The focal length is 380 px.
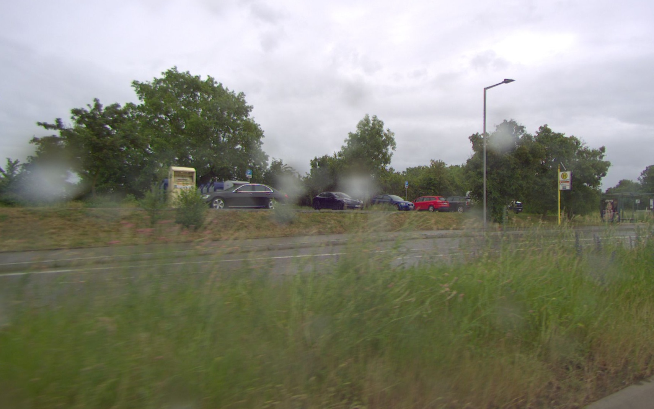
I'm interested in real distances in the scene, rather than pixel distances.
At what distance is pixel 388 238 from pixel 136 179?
88.2ft

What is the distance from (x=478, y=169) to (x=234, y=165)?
765 inches

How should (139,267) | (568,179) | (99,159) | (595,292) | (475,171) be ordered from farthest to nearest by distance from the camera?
(568,179)
(475,171)
(99,159)
(139,267)
(595,292)

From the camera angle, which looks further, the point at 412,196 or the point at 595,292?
the point at 412,196

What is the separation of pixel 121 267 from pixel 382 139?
78.6ft

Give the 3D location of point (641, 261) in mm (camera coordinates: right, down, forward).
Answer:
(4704, 824, 5420)

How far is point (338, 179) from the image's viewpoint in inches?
1351

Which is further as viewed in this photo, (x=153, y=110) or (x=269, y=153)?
(x=269, y=153)

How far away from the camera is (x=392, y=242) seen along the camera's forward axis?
370cm

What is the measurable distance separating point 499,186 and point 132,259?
2166 centimetres

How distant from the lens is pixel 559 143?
87.3 feet

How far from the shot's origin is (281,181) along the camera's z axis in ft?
103

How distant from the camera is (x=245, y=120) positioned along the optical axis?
94.4ft

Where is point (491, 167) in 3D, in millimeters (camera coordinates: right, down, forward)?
(10660, -2265, 23913)

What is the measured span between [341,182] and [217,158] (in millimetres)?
11515

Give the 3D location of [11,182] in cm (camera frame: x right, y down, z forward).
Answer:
(-1748, -117, 2173)

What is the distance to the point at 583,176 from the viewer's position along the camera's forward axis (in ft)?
87.0

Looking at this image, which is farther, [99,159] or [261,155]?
[261,155]

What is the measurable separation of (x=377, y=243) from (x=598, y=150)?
30.1 meters

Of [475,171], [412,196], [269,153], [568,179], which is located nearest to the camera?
[475,171]

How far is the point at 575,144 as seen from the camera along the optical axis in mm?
27893

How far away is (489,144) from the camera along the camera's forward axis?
24.1m

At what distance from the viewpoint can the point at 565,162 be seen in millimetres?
27587
